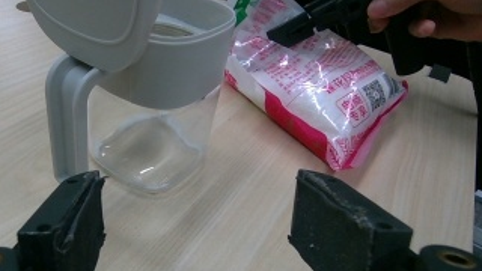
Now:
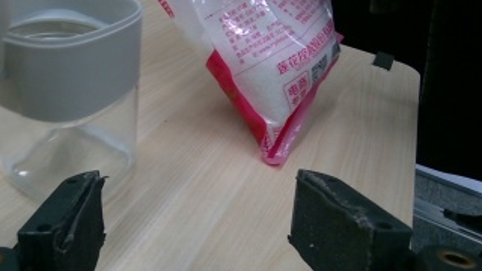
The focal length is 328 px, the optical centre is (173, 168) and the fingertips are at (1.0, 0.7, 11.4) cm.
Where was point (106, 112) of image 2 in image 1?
[188, 107]
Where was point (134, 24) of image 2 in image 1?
[227, 31]
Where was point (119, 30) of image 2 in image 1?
[215, 35]
